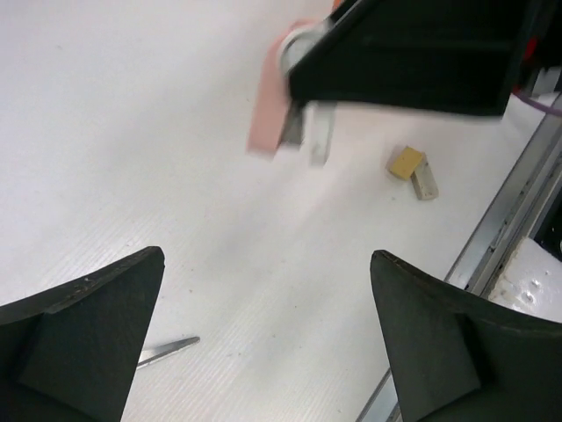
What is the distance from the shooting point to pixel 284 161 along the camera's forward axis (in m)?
0.369

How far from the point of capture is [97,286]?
0.098 metres

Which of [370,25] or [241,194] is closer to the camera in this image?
[370,25]

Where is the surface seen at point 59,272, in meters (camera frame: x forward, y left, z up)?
(0.310, 0.199, -0.051)

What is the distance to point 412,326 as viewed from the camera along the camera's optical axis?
0.343 ft

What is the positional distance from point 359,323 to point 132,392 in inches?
8.49

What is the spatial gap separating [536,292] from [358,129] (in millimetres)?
264

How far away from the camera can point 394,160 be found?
15.27 inches

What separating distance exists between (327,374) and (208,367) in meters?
0.111

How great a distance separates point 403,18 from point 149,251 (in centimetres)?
12.7

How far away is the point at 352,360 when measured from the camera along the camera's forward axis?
0.326 meters

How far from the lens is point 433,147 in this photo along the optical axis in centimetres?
40.0

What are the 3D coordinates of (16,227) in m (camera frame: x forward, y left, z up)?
(0.315, 0.243, -0.010)

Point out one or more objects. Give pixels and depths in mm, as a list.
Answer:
- metal rail (505,216): 391 mm
- white eraser (425,181): 374 mm
- clip (269,114): 146 mm
- beige eraser (404,160): 370 mm

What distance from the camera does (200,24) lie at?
1.316ft

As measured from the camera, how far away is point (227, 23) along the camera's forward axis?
1.334 feet

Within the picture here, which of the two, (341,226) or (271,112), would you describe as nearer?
(271,112)

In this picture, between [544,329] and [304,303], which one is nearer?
[544,329]
